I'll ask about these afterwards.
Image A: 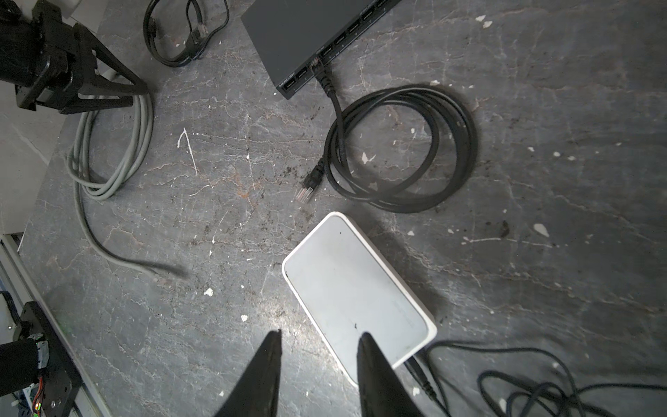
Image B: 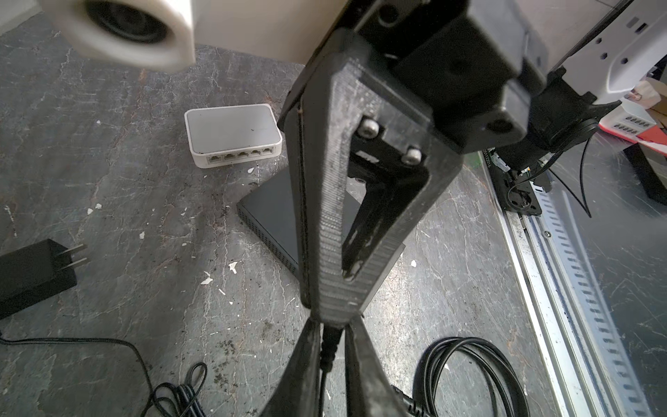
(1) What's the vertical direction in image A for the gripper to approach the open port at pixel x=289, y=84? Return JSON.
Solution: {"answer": "up"}
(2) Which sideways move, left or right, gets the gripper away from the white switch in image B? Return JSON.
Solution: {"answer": "right"}
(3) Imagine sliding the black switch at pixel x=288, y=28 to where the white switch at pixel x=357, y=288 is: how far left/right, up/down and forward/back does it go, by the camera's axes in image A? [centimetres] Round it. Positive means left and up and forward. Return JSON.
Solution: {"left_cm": -6, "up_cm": -21, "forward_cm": -5}
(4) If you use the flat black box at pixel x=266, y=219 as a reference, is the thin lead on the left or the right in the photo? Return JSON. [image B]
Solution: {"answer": "left"}
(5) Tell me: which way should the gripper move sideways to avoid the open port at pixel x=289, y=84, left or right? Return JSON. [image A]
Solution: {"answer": "right"}
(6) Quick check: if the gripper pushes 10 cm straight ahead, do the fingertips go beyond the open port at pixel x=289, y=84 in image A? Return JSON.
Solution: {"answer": false}
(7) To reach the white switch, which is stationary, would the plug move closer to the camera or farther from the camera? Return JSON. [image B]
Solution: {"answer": "farther"}
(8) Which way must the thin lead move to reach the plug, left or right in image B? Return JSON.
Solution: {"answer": "right"}
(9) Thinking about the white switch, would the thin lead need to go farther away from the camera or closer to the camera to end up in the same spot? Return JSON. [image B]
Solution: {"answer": "farther"}
